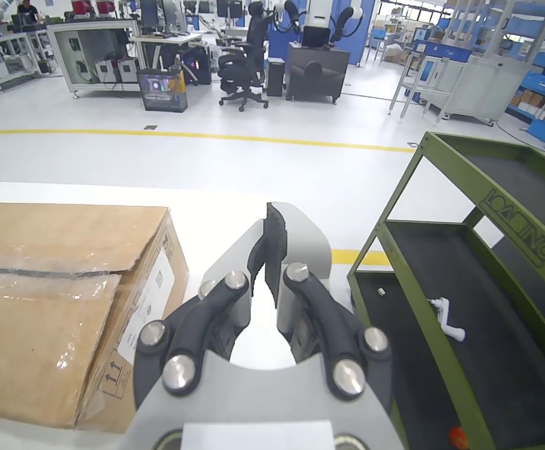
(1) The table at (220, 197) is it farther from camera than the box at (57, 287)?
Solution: yep
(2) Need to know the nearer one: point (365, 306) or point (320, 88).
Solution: Closer: point (365, 306)
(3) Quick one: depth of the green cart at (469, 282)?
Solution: Looks like 26.5in.
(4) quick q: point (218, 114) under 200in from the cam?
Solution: yep
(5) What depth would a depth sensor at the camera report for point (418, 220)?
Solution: The camera is 60.1in from point (418, 220).
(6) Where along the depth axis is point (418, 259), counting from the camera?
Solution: The camera is 28.4in from point (418, 259).
